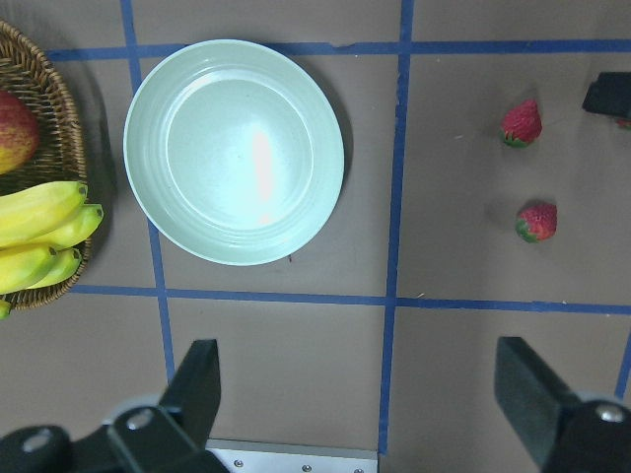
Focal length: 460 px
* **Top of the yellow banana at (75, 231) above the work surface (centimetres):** 7.9
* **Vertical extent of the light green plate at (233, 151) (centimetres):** 2.4
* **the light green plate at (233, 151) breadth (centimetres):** 19.3
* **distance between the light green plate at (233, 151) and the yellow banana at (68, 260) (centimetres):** 17.5
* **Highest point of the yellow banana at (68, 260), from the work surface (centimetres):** 7.4
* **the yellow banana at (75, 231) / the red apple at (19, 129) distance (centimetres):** 10.1
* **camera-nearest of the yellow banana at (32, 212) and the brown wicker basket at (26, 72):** yellow banana
